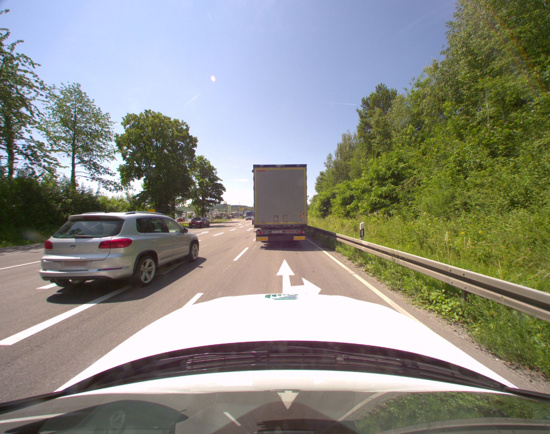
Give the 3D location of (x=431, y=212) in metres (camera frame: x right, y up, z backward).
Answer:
(7.29, 0.14, -9.82)

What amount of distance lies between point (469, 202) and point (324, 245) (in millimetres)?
5800

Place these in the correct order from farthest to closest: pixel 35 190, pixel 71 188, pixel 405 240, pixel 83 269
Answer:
1. pixel 71 188
2. pixel 35 190
3. pixel 405 240
4. pixel 83 269

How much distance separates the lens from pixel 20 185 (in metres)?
18.7

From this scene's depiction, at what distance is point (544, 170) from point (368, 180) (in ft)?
32.3

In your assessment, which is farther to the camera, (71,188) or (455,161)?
(71,188)

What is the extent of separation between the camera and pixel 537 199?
654 centimetres

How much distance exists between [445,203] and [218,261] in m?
10.4

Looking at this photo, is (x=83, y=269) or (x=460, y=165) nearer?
(x=83, y=269)

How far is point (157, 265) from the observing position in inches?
202

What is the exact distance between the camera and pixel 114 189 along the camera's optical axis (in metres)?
24.5

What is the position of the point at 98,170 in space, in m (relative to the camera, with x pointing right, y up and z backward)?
(-22.24, 5.53, -25.39)

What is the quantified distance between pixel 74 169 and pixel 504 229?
3578cm

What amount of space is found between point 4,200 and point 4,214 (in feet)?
3.82

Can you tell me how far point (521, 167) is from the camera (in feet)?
23.5

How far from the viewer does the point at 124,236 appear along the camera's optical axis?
4159 mm

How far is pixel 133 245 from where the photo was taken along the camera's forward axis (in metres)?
4.27

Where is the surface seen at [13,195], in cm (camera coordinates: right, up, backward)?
(-2182, 164, -1689)

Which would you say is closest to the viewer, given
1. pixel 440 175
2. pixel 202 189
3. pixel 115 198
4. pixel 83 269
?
pixel 83 269

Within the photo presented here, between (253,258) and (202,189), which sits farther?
(202,189)

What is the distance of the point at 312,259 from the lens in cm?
718

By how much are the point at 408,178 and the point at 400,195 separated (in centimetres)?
120

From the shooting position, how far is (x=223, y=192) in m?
58.6
